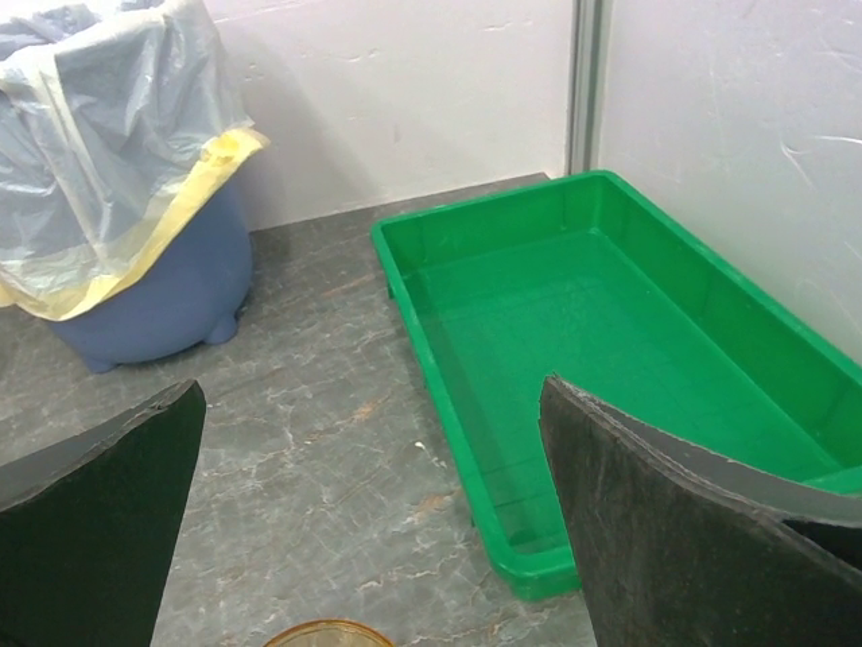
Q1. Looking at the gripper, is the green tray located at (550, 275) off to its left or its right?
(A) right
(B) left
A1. A

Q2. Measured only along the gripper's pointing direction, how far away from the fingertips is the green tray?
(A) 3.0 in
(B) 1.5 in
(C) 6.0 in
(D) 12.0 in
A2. D

